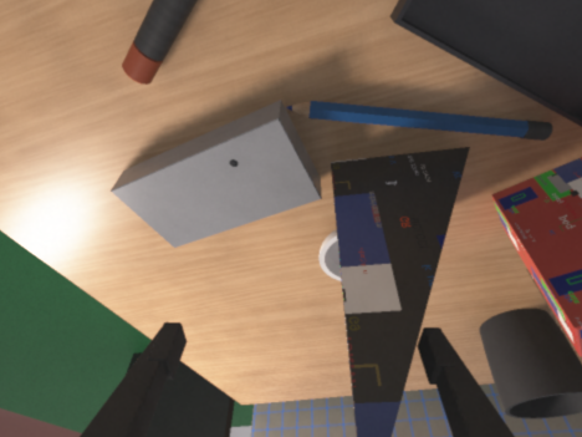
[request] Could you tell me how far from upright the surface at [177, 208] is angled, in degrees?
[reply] 90 deg.
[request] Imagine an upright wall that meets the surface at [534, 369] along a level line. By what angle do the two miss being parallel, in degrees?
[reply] 2 deg.
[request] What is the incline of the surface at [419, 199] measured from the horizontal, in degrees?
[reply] 90 deg.
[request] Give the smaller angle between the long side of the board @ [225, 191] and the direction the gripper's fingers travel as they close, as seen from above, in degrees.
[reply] 25 deg.
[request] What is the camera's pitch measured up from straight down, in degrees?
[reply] 44 deg.
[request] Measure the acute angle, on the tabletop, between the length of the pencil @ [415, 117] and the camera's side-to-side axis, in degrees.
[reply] 4 deg.
